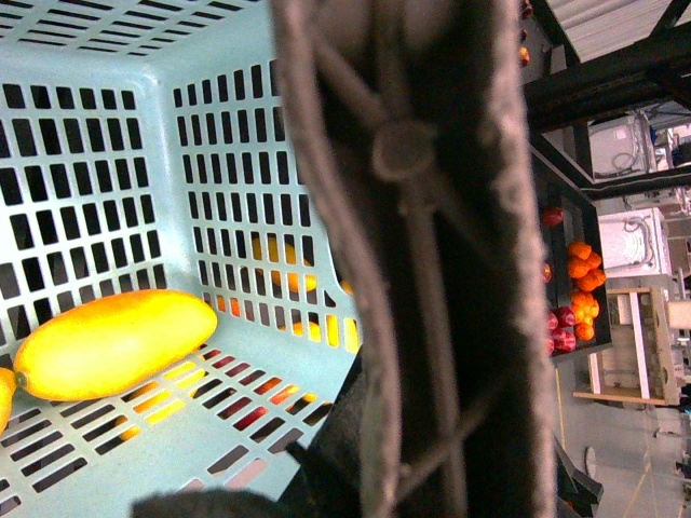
the spot at 25,132 depth estimate:
258 mm.
the bright yellow oval fruit near 113,340 vs the spot at 523,155 farther:
The bright yellow oval fruit near 113,340.
depth to the basket near 98,183:
278 mm.
the spot at 243,380 camera depth:
318 mm.
lens-to-spot at 18,117 distance:
244 mm.
the spot at 119,360 camera depth:
268 mm.
camera-to-spot at 320,284 distance:
283 mm.
